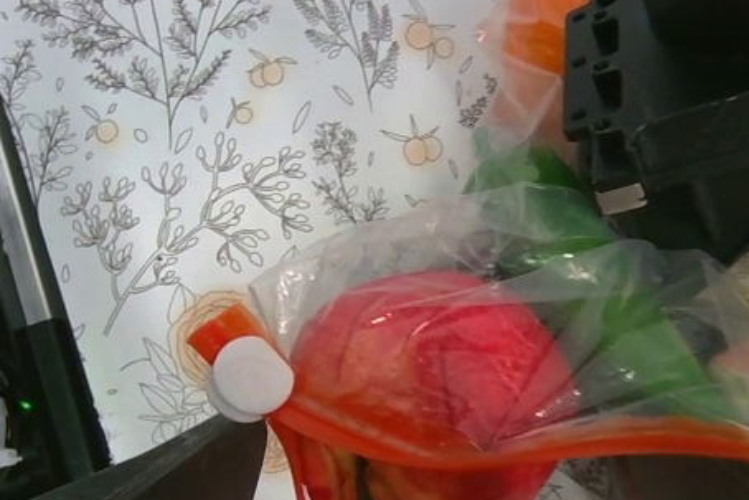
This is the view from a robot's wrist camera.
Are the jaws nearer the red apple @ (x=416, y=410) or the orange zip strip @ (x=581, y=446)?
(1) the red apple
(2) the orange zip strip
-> (1) the red apple
